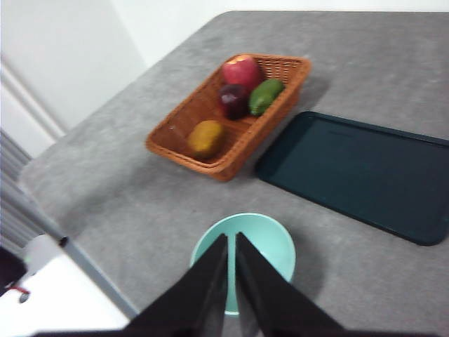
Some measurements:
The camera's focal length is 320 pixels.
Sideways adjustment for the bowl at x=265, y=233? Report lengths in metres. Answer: Right: 0.043 m.
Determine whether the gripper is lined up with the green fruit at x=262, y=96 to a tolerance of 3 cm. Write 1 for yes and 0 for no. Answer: 0
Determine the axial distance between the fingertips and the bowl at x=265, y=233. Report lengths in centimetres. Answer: Roughly 22.8 cm.
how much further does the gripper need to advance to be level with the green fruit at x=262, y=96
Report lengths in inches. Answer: Roughly 17.1 in.
